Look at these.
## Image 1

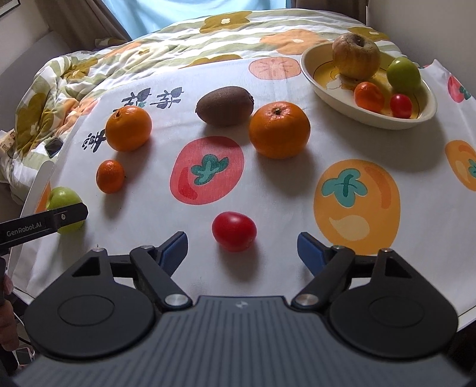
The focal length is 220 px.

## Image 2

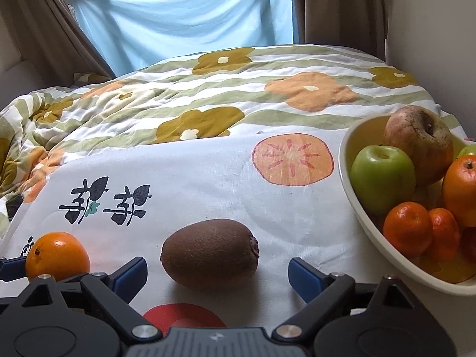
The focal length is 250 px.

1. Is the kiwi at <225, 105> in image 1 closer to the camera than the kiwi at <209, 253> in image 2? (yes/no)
no
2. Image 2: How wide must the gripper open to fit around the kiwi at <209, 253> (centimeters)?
4.5
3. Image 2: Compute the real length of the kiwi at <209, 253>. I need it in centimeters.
6.5
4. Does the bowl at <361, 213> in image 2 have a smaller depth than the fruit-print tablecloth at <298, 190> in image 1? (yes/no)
yes
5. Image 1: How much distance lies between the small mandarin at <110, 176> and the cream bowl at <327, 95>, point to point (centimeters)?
24.9
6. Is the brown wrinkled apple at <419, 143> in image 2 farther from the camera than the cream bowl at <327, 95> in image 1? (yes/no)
no
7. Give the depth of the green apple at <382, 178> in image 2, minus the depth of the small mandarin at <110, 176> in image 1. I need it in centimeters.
-7.0
